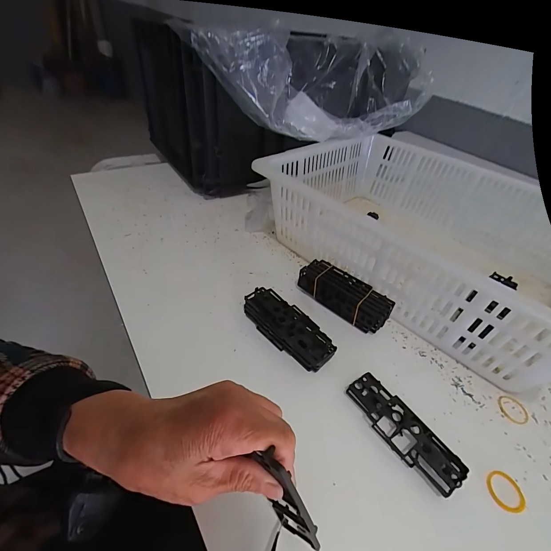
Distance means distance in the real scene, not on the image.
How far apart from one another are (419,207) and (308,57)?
1.247 ft

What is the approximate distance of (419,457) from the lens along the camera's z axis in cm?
28.0

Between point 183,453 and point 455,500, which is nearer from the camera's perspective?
point 183,453

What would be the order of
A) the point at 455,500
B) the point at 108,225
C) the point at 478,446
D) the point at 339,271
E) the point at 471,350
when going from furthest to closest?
the point at 108,225 → the point at 339,271 → the point at 471,350 → the point at 478,446 → the point at 455,500

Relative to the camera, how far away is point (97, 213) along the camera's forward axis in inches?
21.47

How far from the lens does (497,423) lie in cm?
32.7

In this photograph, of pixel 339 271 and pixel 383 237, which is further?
pixel 339 271

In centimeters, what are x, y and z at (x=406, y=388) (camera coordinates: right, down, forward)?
(15.4, 13.2, 34.7)

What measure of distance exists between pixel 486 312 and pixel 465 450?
0.471 feet

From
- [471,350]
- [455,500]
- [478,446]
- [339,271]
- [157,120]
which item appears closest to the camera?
[455,500]

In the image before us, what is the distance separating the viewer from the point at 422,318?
38.6 cm

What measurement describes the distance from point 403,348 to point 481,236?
1.154 ft

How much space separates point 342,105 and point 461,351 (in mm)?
598

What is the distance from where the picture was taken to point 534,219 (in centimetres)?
52.3

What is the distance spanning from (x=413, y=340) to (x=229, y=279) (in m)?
0.28

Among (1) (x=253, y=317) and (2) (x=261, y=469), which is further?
(1) (x=253, y=317)

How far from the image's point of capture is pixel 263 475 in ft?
0.61

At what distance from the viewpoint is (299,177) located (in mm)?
546

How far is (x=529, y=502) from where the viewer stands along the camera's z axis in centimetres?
27.1

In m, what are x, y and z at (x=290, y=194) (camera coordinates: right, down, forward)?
(0.023, -0.122, 0.447)

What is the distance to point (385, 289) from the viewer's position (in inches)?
16.05

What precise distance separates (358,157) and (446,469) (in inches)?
23.70

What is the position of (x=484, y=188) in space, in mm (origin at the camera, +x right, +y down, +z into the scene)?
(395, -165, 560)
